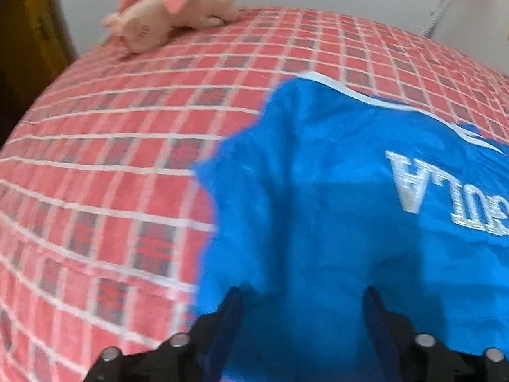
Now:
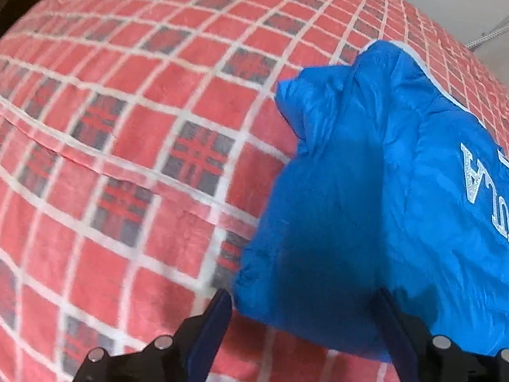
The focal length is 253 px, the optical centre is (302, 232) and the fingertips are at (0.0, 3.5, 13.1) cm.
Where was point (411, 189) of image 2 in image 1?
[321, 229]
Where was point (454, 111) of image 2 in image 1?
[383, 118]
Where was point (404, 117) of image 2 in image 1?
[312, 153]
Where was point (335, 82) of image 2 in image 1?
[232, 150]
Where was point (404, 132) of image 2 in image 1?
[313, 169]
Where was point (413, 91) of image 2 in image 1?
[325, 119]
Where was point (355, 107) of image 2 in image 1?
[242, 172]
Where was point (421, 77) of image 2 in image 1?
[336, 99]
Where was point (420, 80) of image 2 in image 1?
[334, 102]
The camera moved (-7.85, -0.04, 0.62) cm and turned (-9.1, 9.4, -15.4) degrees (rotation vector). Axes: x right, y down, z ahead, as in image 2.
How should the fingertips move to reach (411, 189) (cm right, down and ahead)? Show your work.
Same point in image 1: (321, 229)
Lens distortion: too large to triangulate
Depth: about 15.1 cm
Right of the camera: about 7.1 cm
Down from the camera: about -2.7 cm
Offset = (right, down, depth) - fingertips = (7.1, -2.7, 15.1) - (0.0, 3.5, 13.1) = (7.1, -6.2, 2.0) cm
Between the fingers? no
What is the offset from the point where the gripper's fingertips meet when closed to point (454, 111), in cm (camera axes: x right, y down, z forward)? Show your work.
Same point in image 1: (383, 118)
Lens distortion: too large to triangulate
Depth: about 17.9 cm
Right of the camera: about 13.8 cm
Down from the camera: about -10.9 cm
Offset = (right, down, depth) - fingertips = (13.8, -10.9, 17.9) - (0.0, 3.5, 13.1) = (13.8, -14.4, 4.8) cm
Between the fingers? no
